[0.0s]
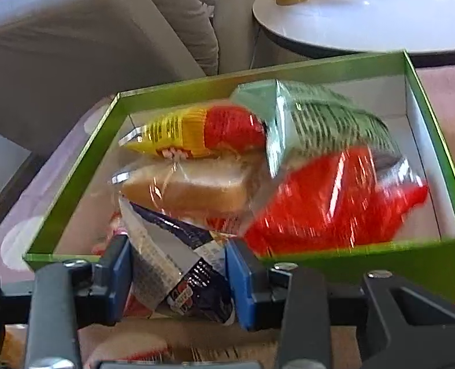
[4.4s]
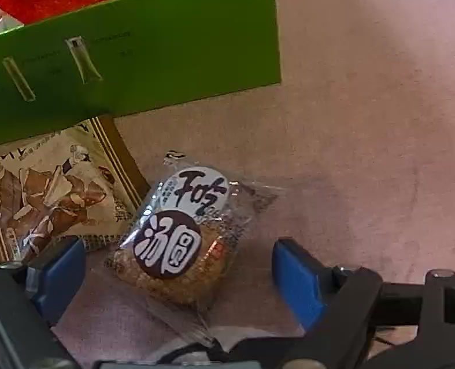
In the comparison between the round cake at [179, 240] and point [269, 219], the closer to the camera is the round cake at [179, 240].
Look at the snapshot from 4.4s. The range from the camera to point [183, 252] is 14.5 centimeters.
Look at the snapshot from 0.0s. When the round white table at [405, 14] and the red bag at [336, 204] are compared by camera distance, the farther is the round white table.
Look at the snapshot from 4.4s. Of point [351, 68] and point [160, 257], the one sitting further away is point [351, 68].
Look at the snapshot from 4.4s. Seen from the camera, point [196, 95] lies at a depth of 21.4 centimeters.
